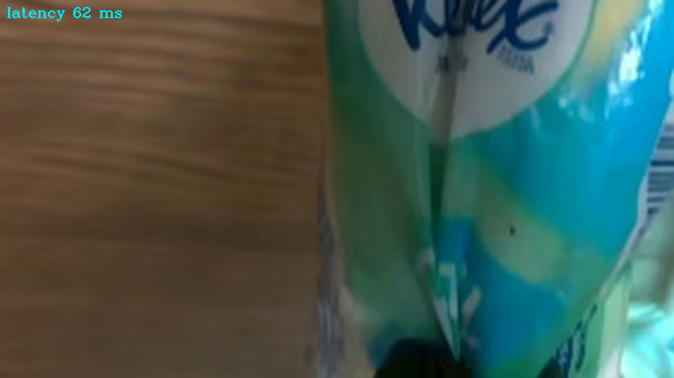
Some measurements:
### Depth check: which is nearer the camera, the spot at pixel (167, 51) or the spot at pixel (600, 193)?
spot at pixel (600, 193)

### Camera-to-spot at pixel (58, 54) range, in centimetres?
23.5

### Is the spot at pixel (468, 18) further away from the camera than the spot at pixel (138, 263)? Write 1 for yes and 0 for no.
0

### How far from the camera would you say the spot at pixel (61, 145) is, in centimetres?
24.1

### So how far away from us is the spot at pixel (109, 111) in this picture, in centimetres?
23.8

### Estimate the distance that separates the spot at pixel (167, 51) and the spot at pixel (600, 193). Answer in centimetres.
17.4

